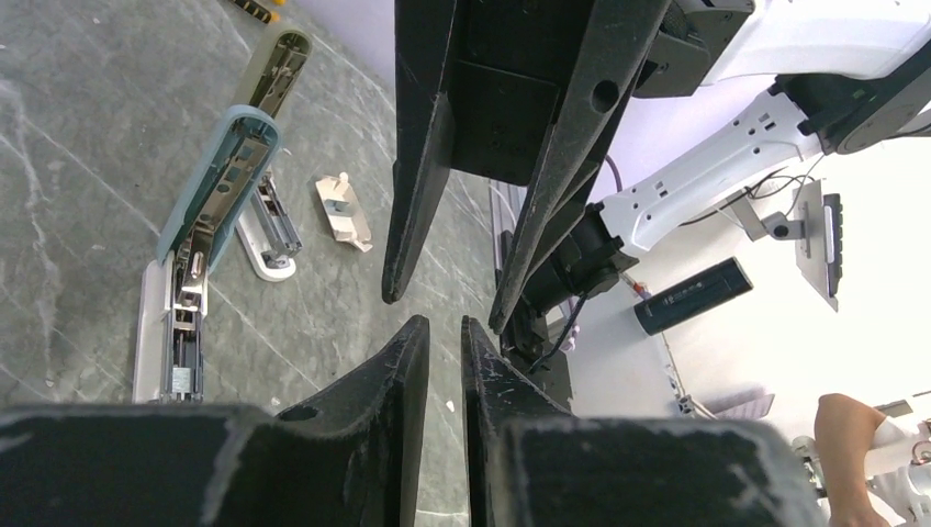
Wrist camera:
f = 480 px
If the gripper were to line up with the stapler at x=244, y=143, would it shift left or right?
left

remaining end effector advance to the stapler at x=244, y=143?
119 mm

